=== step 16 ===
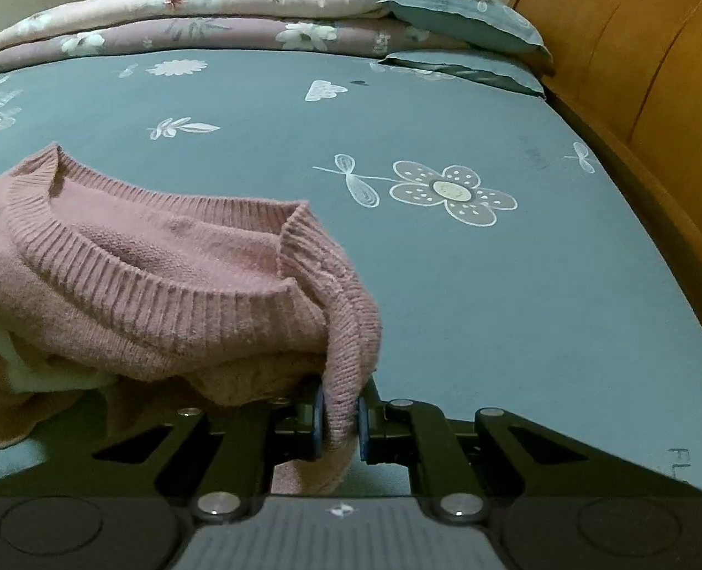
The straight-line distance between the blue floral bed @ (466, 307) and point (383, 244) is 4.0 in.
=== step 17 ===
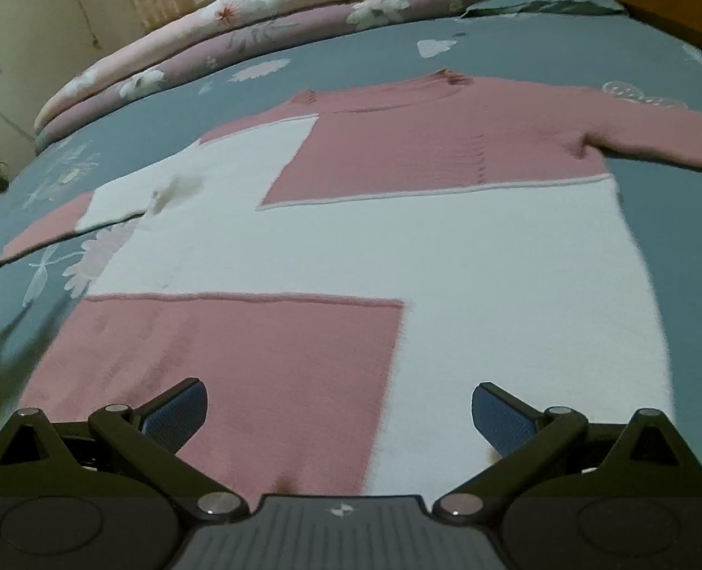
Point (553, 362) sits 7.0 in from the camera.
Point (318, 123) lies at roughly 17.7 in from the camera.
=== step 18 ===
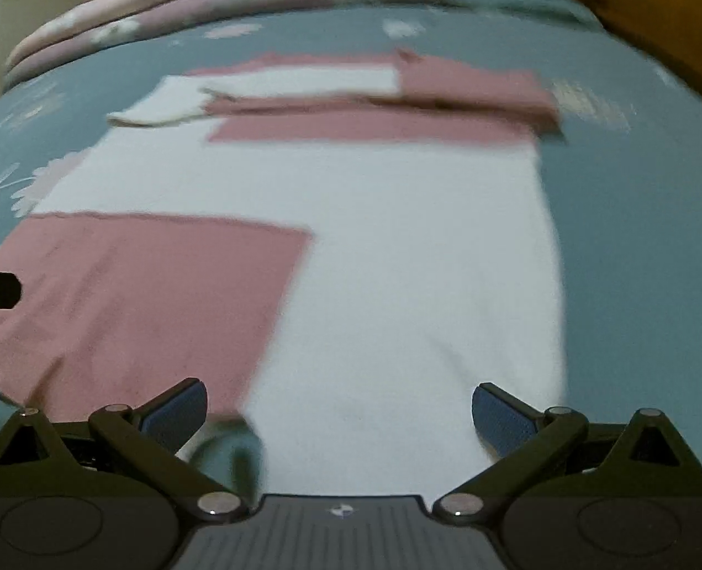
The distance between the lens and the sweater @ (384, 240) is 9.4 in.
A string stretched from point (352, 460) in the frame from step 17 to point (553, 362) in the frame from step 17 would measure 4.1 in.
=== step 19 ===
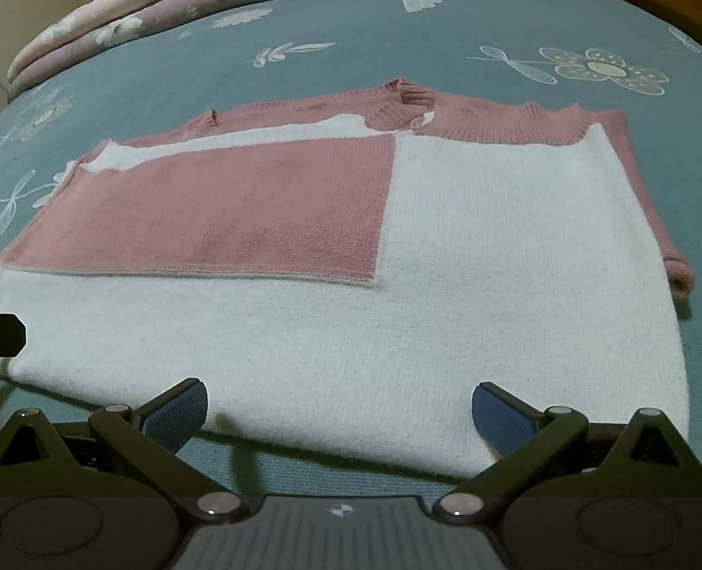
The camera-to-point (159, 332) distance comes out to 7.5 in.
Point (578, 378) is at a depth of 5.5 in.
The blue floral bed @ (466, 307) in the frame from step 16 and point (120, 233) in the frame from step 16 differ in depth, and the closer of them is point (120, 233) in the frame from step 16.
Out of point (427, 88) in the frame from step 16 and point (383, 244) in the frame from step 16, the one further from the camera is point (427, 88) in the frame from step 16.
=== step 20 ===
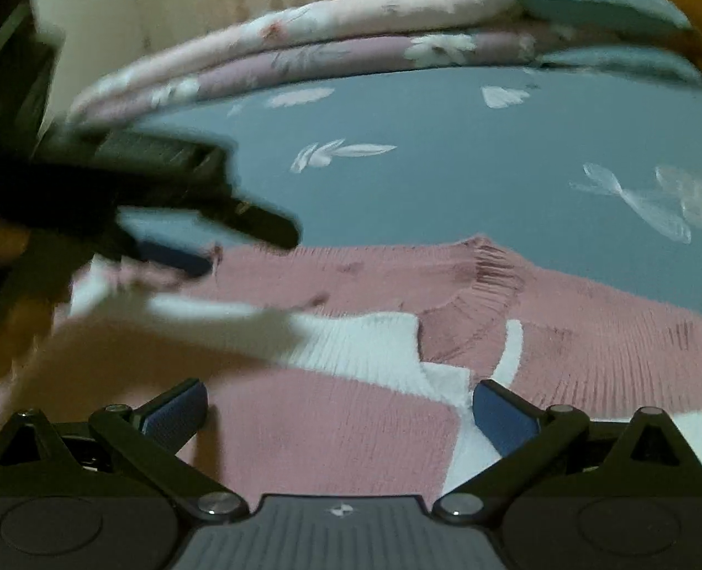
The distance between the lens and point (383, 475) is 4.7 in.
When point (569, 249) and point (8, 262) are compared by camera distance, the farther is point (569, 249).
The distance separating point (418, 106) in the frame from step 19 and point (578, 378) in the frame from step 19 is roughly 9.4 in.
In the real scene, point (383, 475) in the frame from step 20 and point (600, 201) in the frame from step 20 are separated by 10.3 in, point to point.
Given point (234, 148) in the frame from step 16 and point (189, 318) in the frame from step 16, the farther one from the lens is point (234, 148) in the frame from step 16.
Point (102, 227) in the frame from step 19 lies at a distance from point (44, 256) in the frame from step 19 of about 2.2 in.
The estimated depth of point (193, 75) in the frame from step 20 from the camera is 41.1 in.
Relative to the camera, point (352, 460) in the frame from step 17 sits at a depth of 6.8 in.
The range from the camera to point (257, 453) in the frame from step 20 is 5.2 in.
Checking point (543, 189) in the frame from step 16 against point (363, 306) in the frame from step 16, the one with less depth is point (363, 306) in the frame from step 16.
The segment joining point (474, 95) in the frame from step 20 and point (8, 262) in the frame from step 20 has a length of 23.6 in.
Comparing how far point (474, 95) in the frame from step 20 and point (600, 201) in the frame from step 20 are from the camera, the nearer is point (600, 201) in the frame from step 20.
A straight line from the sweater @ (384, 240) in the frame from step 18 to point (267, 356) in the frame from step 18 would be 3.8 in long.
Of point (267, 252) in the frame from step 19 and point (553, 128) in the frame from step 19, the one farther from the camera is point (553, 128) in the frame from step 19.
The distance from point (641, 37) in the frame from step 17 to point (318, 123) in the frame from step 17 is 26.3 in.
